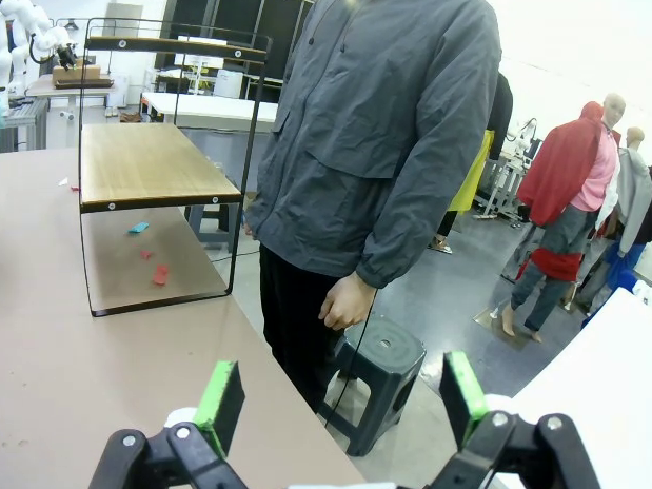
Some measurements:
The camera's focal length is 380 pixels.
1. Judge whether pixel (388, 132) lies more than 420 mm away from the camera. Answer yes or no.
Yes.
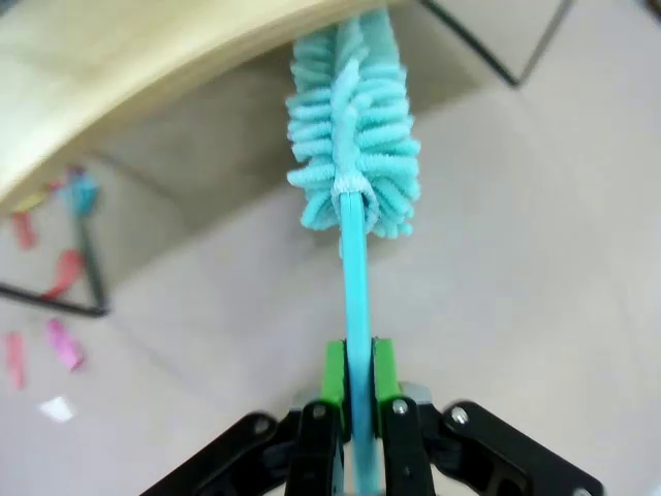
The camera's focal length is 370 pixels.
2. Judge whether pixel (288, 339) lies more than 200 mm away from the camera. Answer yes or no.
Yes.
